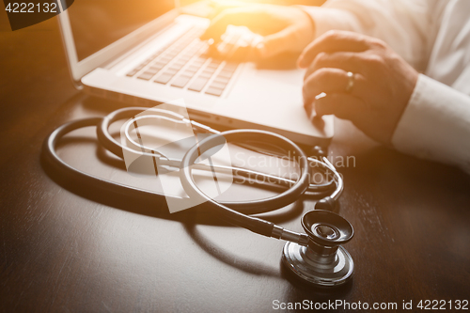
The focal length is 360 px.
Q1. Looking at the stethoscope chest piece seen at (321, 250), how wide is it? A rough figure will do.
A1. 5 centimeters

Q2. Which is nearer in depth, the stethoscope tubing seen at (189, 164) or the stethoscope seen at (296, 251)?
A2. the stethoscope

